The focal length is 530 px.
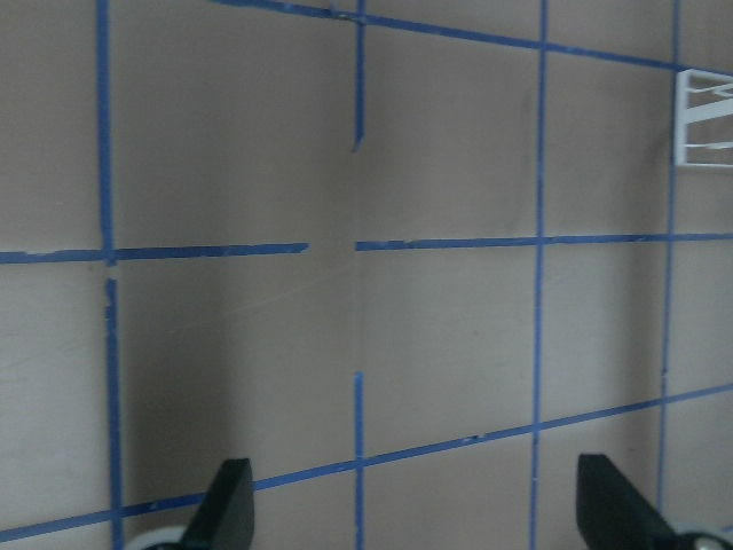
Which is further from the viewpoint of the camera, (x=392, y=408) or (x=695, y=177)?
(x=695, y=177)

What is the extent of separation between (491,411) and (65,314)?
0.478 metres

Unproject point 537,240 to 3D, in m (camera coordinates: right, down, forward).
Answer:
(0.212, -0.047, 0.670)

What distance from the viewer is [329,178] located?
55.6cm

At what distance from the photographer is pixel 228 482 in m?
0.130

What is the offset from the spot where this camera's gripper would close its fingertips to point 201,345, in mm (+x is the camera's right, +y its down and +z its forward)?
(-175, 8, 351)

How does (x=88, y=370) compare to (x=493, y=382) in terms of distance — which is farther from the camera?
(x=493, y=382)

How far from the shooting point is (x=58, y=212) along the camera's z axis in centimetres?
45.9

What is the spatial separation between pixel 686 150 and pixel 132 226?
2.446ft

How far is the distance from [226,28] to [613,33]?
50.8 centimetres

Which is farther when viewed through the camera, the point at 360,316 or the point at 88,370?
the point at 360,316

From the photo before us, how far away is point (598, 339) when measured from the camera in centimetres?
72.2

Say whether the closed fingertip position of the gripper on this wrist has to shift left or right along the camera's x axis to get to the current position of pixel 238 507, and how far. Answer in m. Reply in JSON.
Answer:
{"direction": "left", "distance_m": 0.045}

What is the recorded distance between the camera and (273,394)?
0.542 metres

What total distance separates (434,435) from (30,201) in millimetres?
475

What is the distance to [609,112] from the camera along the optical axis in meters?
0.706

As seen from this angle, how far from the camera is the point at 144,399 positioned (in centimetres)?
49.3

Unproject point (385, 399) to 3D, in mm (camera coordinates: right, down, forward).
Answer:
(17, 137, 594)

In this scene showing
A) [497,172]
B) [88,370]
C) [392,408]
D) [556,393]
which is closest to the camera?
[88,370]

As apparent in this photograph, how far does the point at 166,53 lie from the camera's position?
19.17 inches

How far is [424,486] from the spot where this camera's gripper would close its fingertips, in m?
0.500

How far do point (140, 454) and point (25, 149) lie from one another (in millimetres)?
287

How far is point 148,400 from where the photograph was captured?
19.48 inches

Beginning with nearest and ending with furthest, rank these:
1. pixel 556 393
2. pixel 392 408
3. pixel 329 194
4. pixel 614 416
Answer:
pixel 329 194
pixel 392 408
pixel 556 393
pixel 614 416

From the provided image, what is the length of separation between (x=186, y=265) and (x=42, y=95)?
185 mm

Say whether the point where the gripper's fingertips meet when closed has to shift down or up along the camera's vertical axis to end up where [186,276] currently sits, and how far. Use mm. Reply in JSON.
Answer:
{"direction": "up", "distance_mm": 58}

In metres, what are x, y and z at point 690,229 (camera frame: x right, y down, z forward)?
(0.473, -0.070, 0.783)
